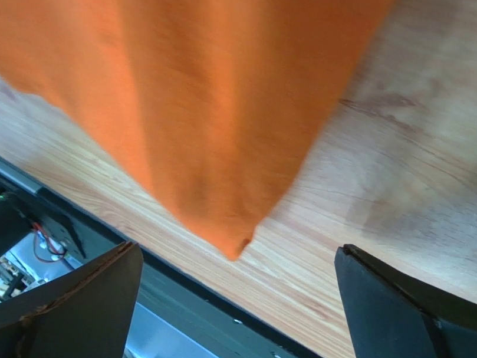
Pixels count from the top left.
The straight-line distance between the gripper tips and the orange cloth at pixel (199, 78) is 6.5 cm.
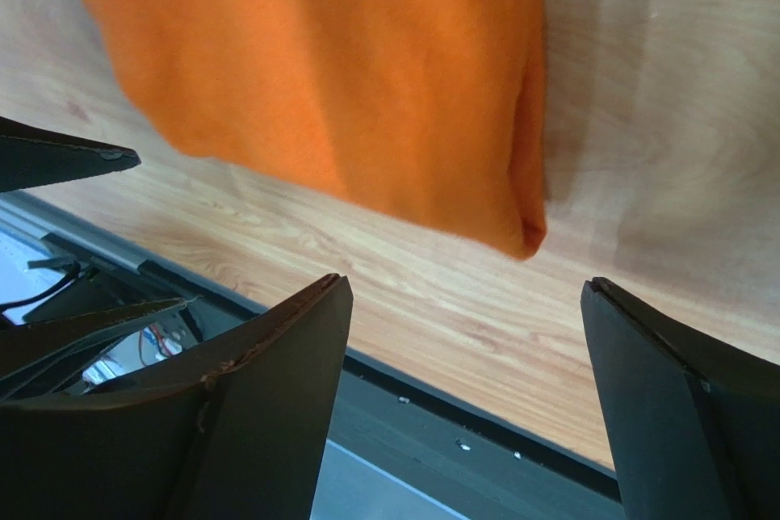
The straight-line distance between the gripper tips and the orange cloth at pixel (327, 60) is 7.1 cm.
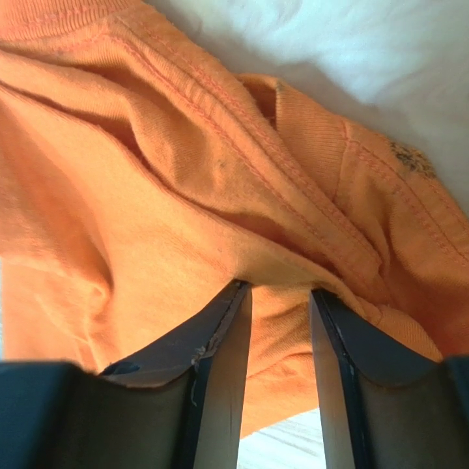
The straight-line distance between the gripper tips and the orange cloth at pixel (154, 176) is 5.7 cm.
